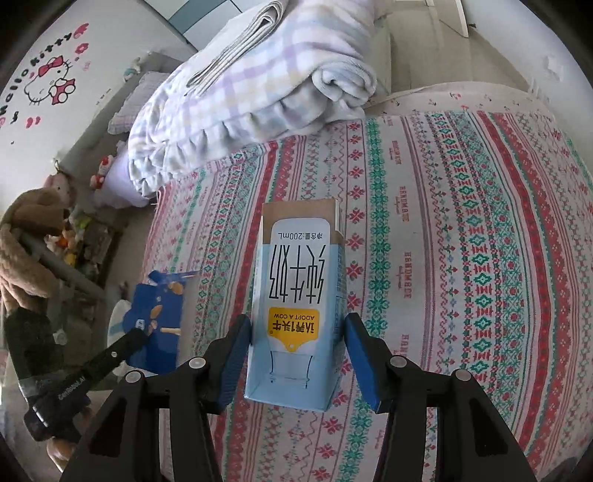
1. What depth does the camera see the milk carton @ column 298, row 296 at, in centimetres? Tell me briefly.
Around 12.1 cm.
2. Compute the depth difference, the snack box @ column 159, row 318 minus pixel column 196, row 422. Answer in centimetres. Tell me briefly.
13.7 cm behind.
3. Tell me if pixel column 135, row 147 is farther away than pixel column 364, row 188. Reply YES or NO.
YES
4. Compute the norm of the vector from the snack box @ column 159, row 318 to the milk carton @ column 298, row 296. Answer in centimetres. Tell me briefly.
I'd say 15.5 cm.
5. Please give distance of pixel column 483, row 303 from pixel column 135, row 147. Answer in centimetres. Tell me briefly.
Looks like 68.9 cm.
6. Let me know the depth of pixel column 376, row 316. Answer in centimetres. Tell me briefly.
It's roughly 17.9 cm from the lens.
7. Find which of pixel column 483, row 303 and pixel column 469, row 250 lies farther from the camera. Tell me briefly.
Pixel column 469, row 250, I'd say.
